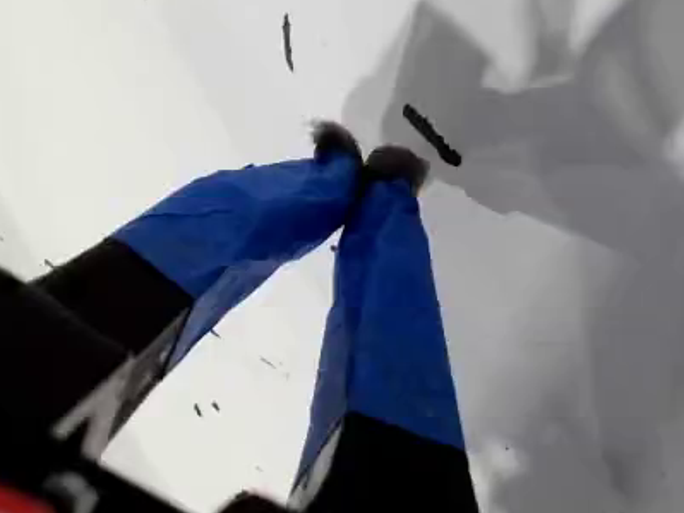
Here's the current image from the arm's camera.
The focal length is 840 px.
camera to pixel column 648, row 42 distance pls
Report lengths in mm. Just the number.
139
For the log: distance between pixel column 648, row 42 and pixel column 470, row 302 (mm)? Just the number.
65
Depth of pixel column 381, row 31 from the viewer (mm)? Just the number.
174
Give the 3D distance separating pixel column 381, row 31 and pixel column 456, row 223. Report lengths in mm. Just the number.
43
